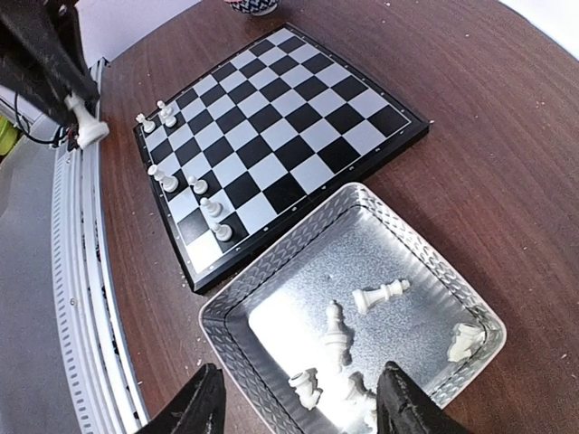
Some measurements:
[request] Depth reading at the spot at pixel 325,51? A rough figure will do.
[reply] 35 cm.
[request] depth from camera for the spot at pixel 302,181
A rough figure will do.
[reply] 29 cm.
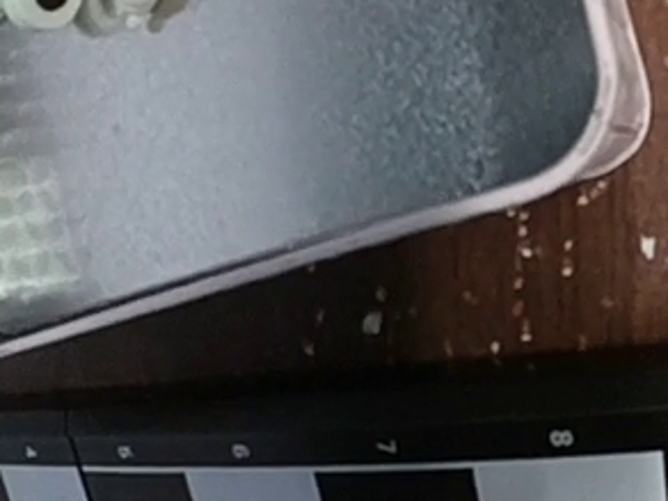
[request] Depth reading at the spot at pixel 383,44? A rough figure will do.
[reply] 13 cm.
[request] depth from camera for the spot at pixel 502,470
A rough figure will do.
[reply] 12 cm.
